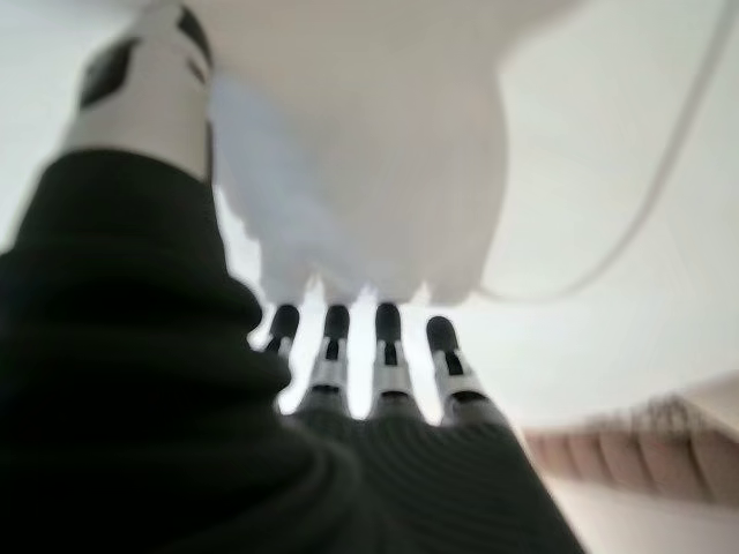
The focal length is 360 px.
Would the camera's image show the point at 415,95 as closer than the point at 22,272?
No

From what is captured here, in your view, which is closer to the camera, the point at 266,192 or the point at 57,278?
the point at 57,278

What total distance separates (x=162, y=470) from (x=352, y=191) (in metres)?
0.09

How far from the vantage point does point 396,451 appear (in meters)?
0.07

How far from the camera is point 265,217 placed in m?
0.12

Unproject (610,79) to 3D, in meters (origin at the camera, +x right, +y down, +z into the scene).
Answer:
(0.073, -0.047, 0.100)

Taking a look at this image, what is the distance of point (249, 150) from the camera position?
0.350 ft

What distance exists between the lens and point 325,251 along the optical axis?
0.13 metres

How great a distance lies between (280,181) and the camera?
0.373 ft

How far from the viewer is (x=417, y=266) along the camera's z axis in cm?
13.9

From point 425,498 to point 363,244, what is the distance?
0.09 m

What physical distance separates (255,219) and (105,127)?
64mm

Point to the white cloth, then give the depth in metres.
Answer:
[359, 151], 0.106 metres

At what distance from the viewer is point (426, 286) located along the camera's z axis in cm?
14.7

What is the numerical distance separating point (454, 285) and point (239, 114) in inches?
4.03

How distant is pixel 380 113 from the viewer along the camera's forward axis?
0.324 ft

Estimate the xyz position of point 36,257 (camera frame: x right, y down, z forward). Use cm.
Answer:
(-3.9, 0.1, 4.7)
